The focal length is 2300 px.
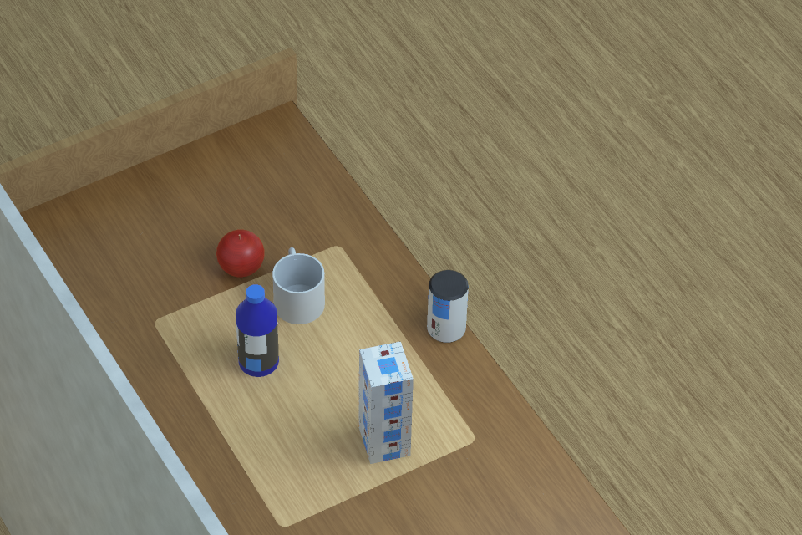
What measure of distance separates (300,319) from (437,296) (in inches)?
10.03

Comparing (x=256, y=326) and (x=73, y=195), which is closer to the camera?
(x=256, y=326)

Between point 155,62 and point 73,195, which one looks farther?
point 155,62

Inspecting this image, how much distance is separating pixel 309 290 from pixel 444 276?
0.229m

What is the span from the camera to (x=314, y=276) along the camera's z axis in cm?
393.1

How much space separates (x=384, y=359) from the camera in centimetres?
360.4

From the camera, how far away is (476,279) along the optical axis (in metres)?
4.862

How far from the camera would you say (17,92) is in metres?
5.189

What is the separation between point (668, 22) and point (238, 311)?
1.955 metres

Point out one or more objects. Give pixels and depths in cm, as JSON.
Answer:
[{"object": "bottle", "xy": [257, 333], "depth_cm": 374.9}, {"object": "can", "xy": [447, 306], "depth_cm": 381.2}]

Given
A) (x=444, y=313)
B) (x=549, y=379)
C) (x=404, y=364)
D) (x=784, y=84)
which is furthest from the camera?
(x=784, y=84)

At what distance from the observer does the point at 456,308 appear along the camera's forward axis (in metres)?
3.820

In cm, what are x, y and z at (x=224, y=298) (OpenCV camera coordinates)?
(-30.4, 5.2, 394.6)

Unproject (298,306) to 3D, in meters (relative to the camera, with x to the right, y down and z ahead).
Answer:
(-0.173, 0.066, 3.874)

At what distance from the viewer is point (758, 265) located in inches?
192.94

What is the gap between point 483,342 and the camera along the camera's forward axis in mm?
4755

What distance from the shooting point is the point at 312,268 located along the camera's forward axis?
3.920 metres

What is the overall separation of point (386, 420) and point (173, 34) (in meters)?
1.911
